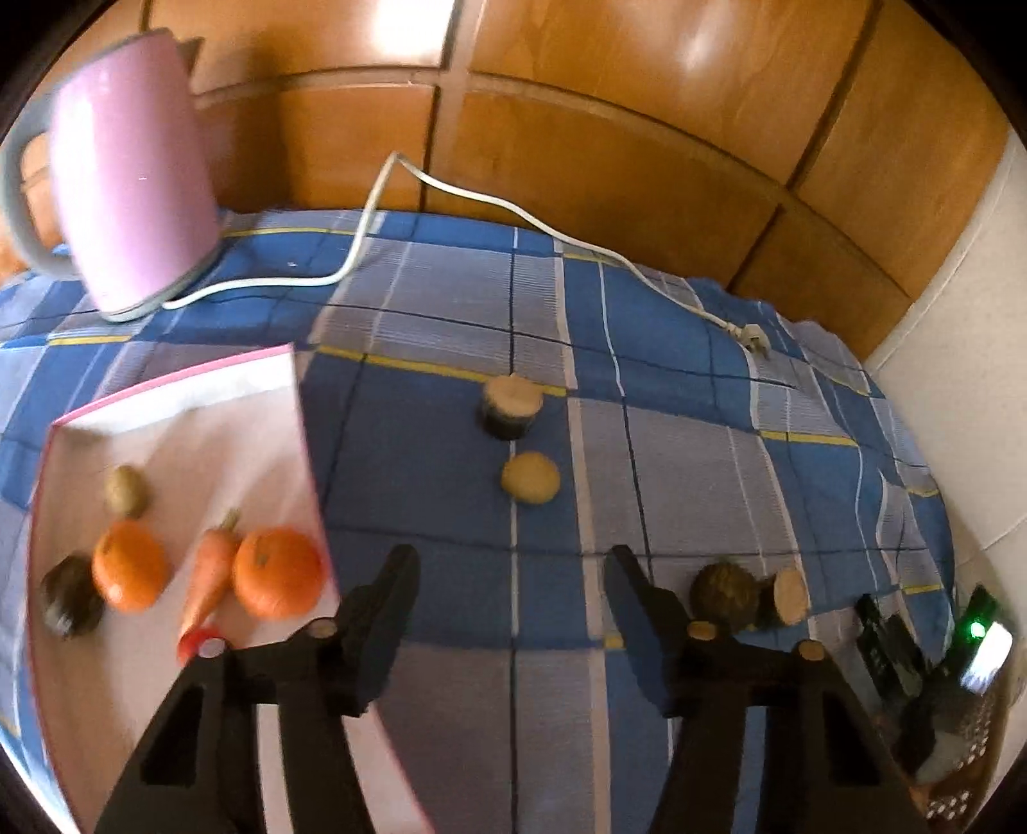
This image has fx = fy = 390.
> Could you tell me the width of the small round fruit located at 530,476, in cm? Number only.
3.0
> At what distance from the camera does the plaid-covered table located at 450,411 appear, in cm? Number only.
22.9
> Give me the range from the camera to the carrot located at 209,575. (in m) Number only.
0.126
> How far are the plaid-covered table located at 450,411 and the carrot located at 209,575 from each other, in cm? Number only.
15.9
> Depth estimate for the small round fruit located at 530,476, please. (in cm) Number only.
19.7
